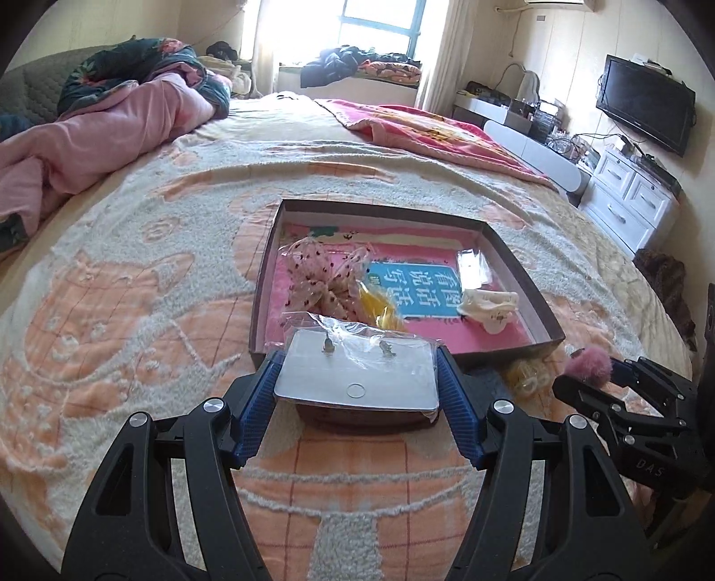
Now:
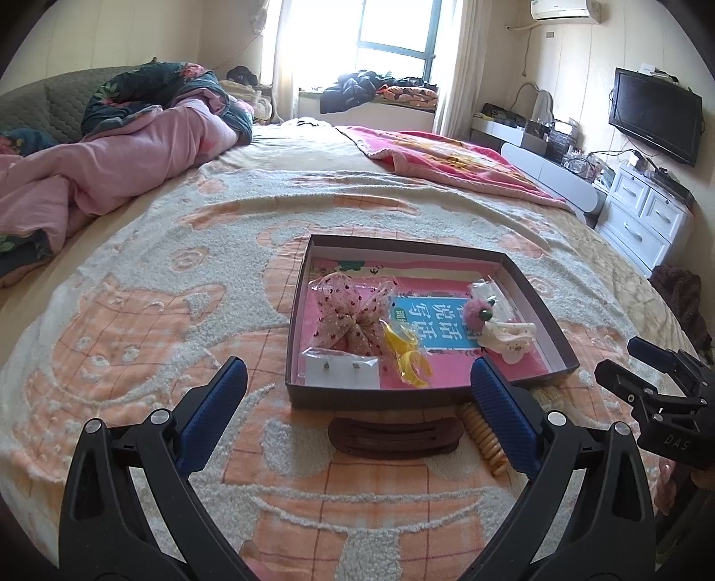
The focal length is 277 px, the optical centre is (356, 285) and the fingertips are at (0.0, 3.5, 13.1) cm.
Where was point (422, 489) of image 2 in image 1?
[400, 467]
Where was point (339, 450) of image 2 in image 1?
[309, 425]
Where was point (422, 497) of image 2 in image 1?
[400, 476]
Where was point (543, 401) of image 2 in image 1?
[528, 374]
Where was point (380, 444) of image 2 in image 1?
[354, 417]
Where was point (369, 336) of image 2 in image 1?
[344, 302]
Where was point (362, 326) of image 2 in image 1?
[335, 292]
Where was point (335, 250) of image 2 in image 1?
[307, 215]
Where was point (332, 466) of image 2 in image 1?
[301, 443]
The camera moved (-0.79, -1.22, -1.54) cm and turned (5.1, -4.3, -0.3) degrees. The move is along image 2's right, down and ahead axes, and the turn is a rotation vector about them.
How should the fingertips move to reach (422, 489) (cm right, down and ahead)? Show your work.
Match in image 1: (400, 467)
Lens distortion: too large to triangulate
Depth by eye ≈ 15.9 cm
Right of the camera ≈ 4.8 cm
Down from the camera ≈ 15.1 cm
Offset = (right, down, depth) − fingertips = (4.8, 15.1, 15.9) − (0.0, 3.5, 13.1) = (4.8, 11.6, 2.8) cm
Would the fingertips close on that exact spot? no
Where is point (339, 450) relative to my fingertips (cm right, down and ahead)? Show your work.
Match in image 1: (309, 425)
Lens distortion: too large to triangulate
Depth by eye ≈ 17.3 cm
Right of the camera ≈ -1.2 cm
Down from the camera ≈ 11.9 cm
Offset = (right, down, depth) − fingertips = (-1.2, 11.9, 17.3) − (0.0, 3.5, 13.1) = (-1.2, 8.4, 4.2) cm
Would the fingertips close on that exact spot? no
